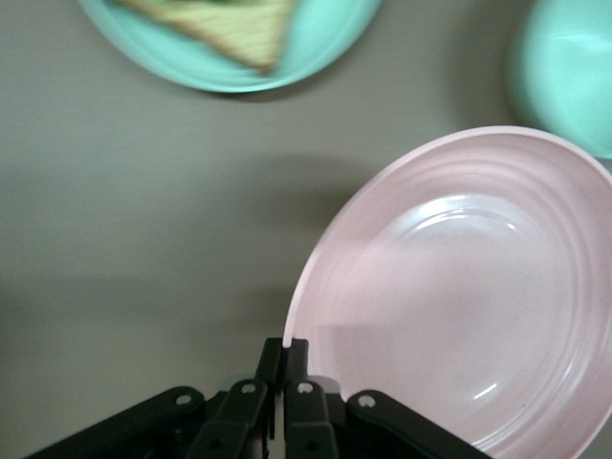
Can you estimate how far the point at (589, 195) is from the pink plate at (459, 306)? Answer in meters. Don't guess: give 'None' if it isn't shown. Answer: Looks like 0.086 metres.
